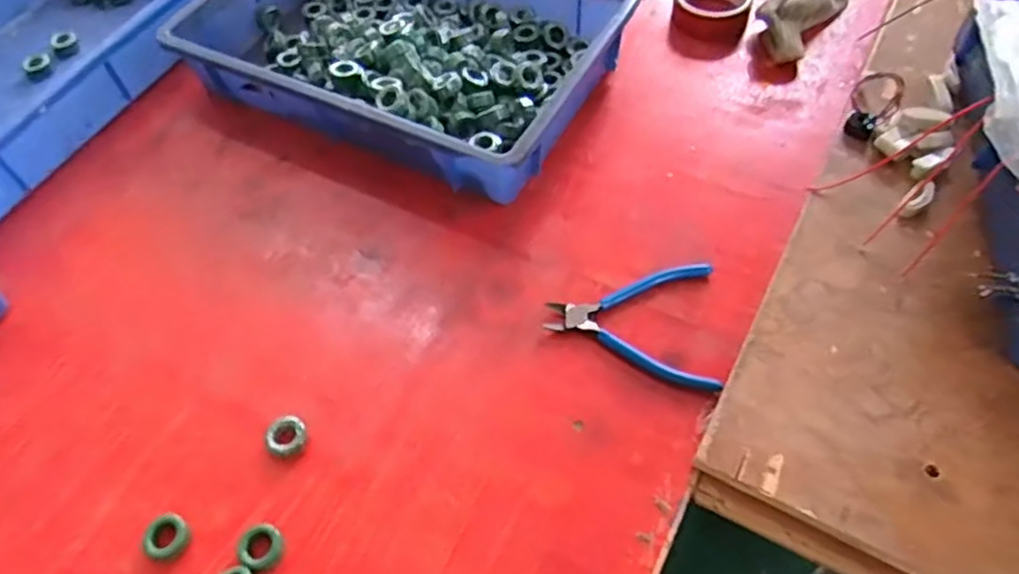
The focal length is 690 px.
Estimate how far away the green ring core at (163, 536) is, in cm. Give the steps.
Edge pixels: (142, 537), (191, 537)
Actual size parallel to the image plane ≈ 3.6 cm
Apparent size = 191 - 142 = 49 px
Distance = focal length · actual size / apparent size = 690 · 3.6 / 49 = 50.7 cm
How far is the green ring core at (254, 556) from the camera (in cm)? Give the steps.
Edge pixels: (260, 523), (260, 572)
Actual size parallel to the image plane ≈ 3.5 cm
Apparent size = 572 - 523 = 49 px
Distance = focal length · actual size / apparent size = 690 · 3.5 / 49 = 49.3 cm
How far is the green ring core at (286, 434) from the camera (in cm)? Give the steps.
Edge pixels: (264, 437), (308, 437)
Actual size parallel to the image plane ≈ 3.4 cm
Apparent size = 308 - 264 = 44 px
Distance = focal length · actual size / apparent size = 690 · 3.4 / 44 = 53.3 cm
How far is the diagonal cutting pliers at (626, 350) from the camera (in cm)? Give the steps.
Edge pixels: (546, 303), (723, 386)
Actual size parallel to the image plane ≈ 16.5 cm
Apparent size = √((723 - 546)² + (386 - 303)²) = 195 px
Distance = focal length · actual size / apparent size = 690 · 16.5 / 195 = 58.4 cm
